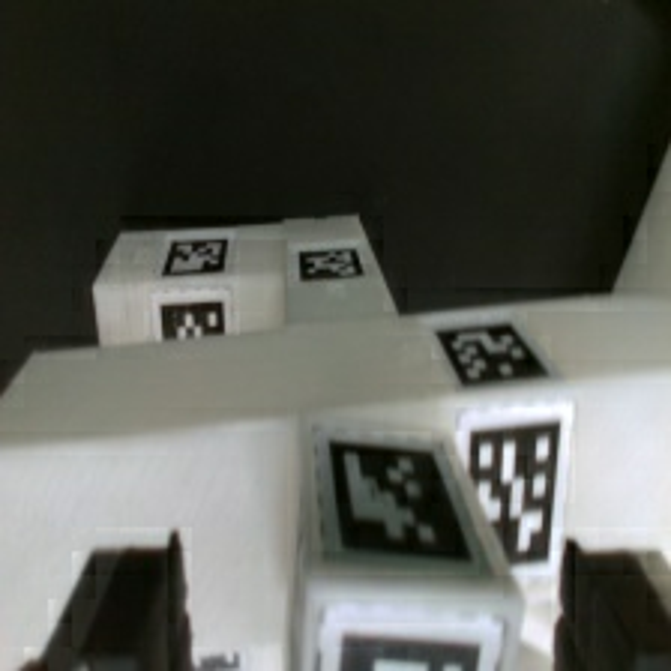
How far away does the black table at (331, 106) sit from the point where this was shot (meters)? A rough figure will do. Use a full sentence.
The depth at the black table at (331, 106) is 0.18 m.
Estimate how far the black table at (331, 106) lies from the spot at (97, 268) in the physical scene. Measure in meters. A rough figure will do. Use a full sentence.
The straight-line distance between the spot at (97, 268) and the black table at (331, 106) is 0.10 m.
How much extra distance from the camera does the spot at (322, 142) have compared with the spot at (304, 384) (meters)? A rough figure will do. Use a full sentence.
From the viewpoint, the spot at (322, 142) is farther than the spot at (304, 384) by approximately 0.08 m.
